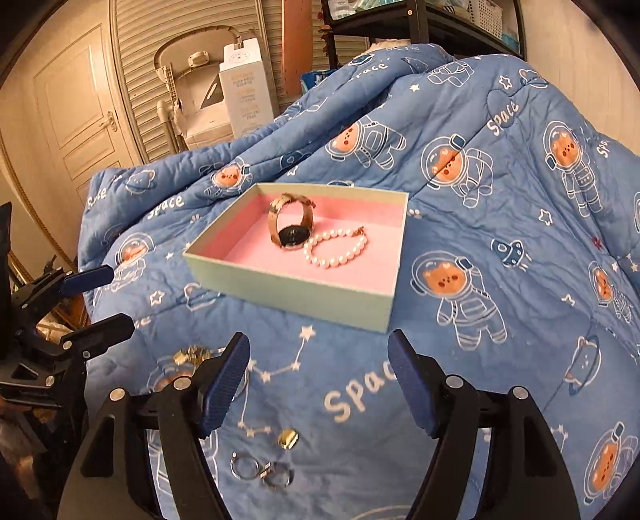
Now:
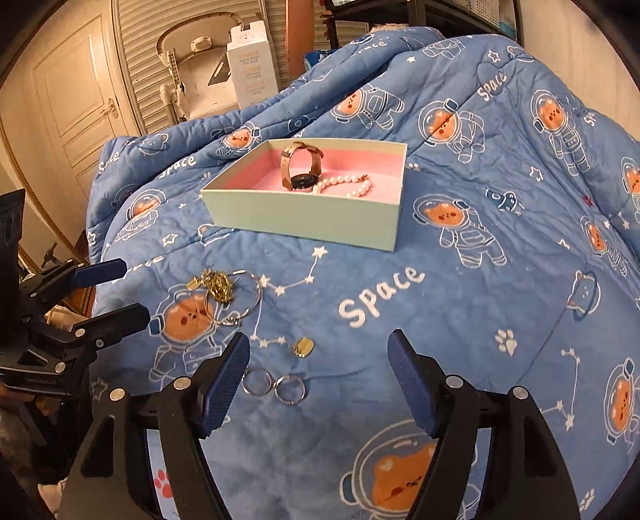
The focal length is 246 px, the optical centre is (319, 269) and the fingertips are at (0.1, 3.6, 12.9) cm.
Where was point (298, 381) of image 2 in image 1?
[284, 469]
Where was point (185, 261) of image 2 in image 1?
[172, 328]
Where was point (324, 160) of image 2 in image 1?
[317, 209]
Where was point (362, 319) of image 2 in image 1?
[347, 414]
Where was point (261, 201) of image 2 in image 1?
[245, 275]
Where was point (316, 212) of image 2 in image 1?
[302, 294]
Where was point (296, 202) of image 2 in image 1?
[282, 283]
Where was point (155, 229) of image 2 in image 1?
[142, 284]
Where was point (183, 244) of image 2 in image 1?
[170, 305]
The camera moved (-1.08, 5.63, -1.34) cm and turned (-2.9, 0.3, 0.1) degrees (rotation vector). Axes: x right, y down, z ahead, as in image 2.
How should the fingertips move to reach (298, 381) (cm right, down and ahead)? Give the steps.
Match in image 1: (284, 469)
Lens distortion: too large to triangulate
Depth ~ 13.8 cm
Right of the camera ~ -1.3 cm
Down from the camera ~ 6.8 cm
Offset = (right, down, depth) - fingertips = (-1.3, 6.8, 13.8) - (0.1, 3.6, 12.9) = (-1.4, 3.2, 0.9) cm
Between the fingers? no
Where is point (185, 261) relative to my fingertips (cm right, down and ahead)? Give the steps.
Match in image 1: (172, 328)
Lens distortion: too large to triangulate
Depth ~ 22.1 cm
Right of the camera ~ -13.5 cm
Down from the camera ~ -0.8 cm
Offset = (right, down, depth) - fingertips = (-13.5, -0.8, 22.1) - (0.1, 3.6, 12.9) = (-13.6, -4.4, 9.2) cm
Between the fingers? no
